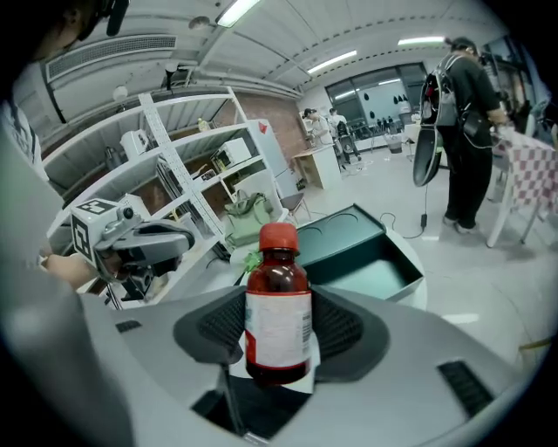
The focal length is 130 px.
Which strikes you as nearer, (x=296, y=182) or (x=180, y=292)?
(x=180, y=292)

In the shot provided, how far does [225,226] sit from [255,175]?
519mm

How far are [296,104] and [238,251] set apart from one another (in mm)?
4990

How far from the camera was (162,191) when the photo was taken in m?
1.164

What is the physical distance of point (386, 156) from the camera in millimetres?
2508

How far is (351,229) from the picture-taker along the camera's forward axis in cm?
29.3

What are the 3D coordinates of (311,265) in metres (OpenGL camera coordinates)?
(0.072, -0.100, -0.276)

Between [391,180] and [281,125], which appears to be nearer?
[391,180]

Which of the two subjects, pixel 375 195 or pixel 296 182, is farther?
pixel 296 182

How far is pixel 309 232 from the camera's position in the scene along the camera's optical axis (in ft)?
1.176

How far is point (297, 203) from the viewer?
1404mm

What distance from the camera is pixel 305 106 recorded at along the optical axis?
11.501 feet

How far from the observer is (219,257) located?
1602 mm

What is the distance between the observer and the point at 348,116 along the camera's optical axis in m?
3.377

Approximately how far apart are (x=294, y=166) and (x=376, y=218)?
329.6 cm

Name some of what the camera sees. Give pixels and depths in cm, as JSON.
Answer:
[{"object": "box", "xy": [359, 254], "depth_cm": 26.1}, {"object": "small brown bottle", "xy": [279, 307], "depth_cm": 8.3}]

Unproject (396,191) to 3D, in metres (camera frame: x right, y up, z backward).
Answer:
(1.584, 0.387, -1.404)

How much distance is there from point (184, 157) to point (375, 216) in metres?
2.227
